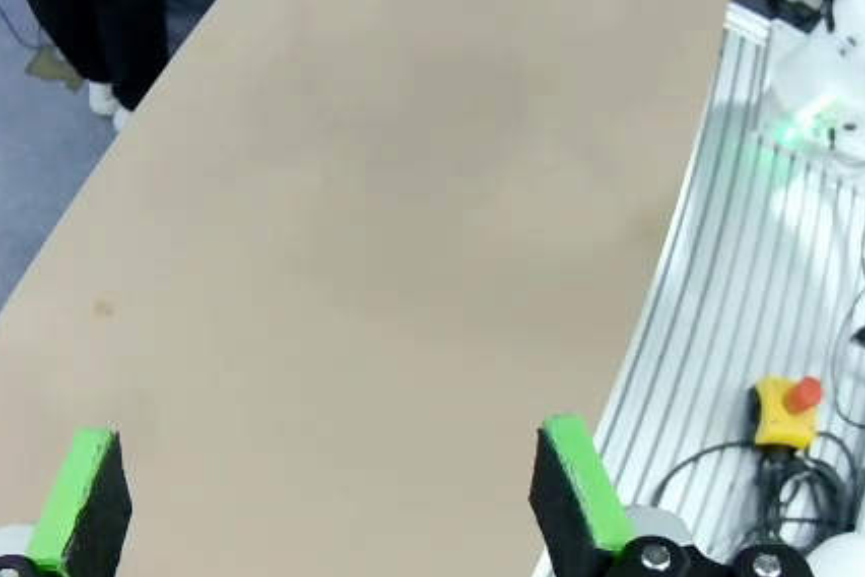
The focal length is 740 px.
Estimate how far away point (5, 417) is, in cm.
69.2
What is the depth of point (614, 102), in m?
0.809
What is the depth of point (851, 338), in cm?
79.0
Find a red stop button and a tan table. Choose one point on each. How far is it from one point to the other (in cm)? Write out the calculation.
Red stop button: at (794, 401), depth ≈ 72.6 cm
Tan table: at (374, 248), depth ≈ 75.0 cm
Offset in the image plane ≈ 52.8 cm
Depth offset = 75.0 - 72.6 = 2.4 cm
Distance = sqrt(offset in the image plane^2 + depth offset^2) = sqrt(52.8^2 + 2.4^2) = 52.9 cm
